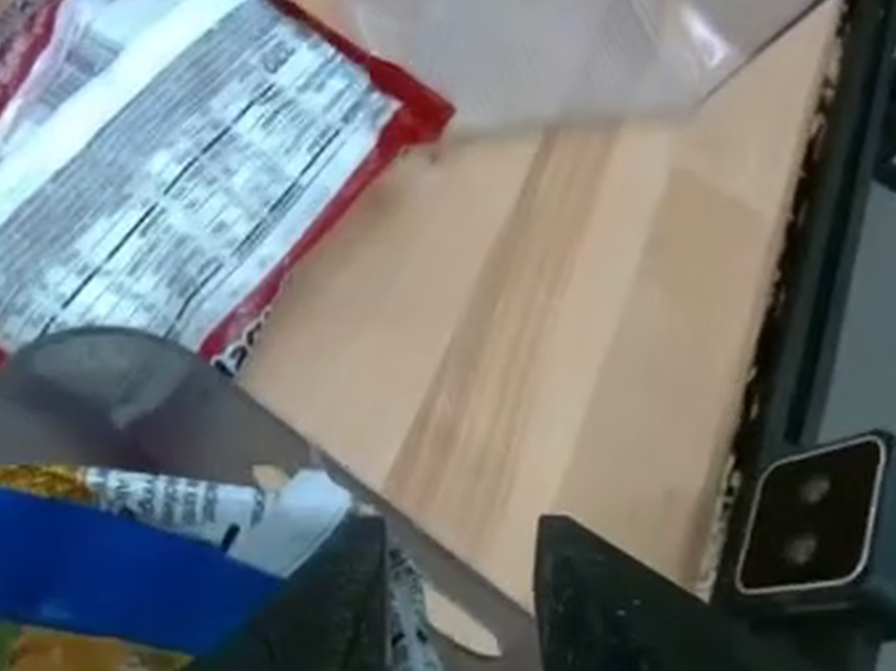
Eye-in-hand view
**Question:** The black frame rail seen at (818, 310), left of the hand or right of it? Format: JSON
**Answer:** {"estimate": "right"}

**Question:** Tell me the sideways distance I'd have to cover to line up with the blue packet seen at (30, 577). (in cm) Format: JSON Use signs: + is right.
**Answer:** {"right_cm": -4.7}

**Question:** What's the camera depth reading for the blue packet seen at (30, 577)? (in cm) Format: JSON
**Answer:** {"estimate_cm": 9.1}

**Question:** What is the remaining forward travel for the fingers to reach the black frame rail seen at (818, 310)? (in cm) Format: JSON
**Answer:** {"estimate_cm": 19.9}

